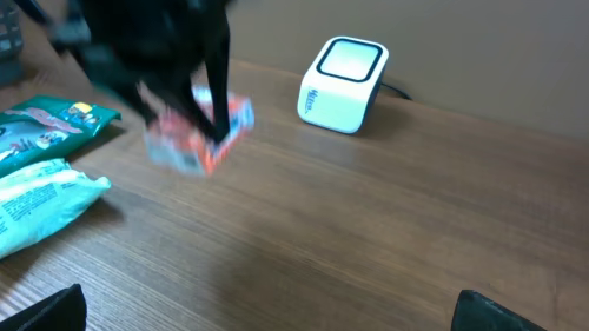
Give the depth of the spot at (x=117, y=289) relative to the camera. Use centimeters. about 28 centimeters
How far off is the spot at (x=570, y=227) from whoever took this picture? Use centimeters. about 39 centimeters
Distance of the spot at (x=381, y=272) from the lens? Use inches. about 13 inches
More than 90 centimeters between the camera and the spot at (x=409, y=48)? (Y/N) N
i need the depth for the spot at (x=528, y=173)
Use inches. about 18 inches
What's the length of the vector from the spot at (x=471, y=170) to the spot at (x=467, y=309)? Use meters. about 0.41 meters
